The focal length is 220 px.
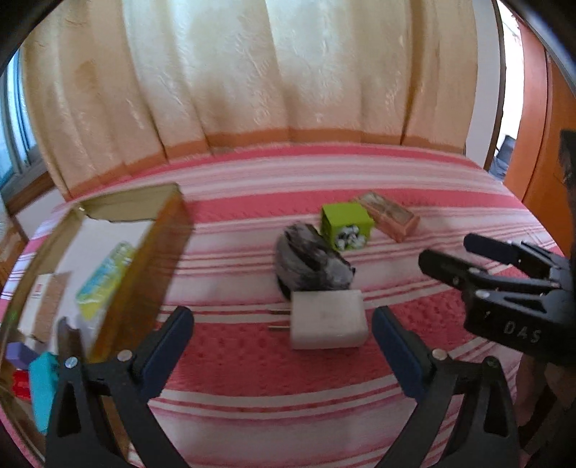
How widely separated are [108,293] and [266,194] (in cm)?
20.8

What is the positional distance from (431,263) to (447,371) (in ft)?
0.280

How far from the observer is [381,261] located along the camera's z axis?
0.183 m

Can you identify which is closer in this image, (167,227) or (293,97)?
(167,227)

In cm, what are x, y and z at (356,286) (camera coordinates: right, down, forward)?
(5.9, 3.2, 16.6)

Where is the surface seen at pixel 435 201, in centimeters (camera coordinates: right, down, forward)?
(22.1, -6.5, 25.5)

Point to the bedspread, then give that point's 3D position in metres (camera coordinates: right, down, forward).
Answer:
(270, 378), at (-0.007, 0.082, 0.119)

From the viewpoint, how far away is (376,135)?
1.312 ft

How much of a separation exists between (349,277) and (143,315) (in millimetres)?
149

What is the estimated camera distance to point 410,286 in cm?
16.1

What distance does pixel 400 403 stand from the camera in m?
0.097

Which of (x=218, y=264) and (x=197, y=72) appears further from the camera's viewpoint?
(x=197, y=72)

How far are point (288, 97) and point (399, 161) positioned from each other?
23.8 cm

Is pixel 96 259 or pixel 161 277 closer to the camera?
pixel 161 277

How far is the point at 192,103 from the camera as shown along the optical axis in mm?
309

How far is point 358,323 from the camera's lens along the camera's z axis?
12.1 cm

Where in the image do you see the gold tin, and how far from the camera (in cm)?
[144,266], 13.5 cm

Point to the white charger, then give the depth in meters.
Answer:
(328, 320), 0.125 meters

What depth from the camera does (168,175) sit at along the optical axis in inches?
13.45

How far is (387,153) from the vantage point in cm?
37.1
